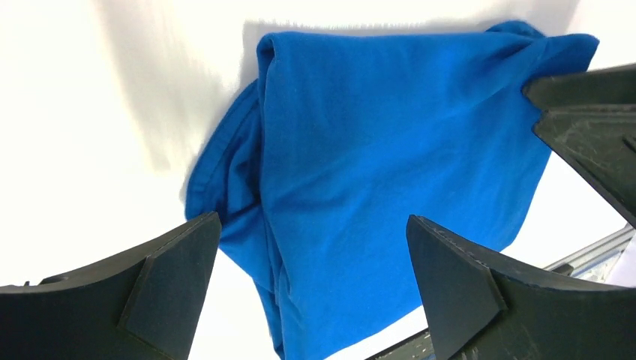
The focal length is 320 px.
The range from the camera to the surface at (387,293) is 24.9 cm.
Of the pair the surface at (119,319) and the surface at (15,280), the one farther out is the surface at (15,280).
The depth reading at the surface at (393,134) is 18.9 cm.
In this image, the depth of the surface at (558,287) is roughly 6.3 cm.
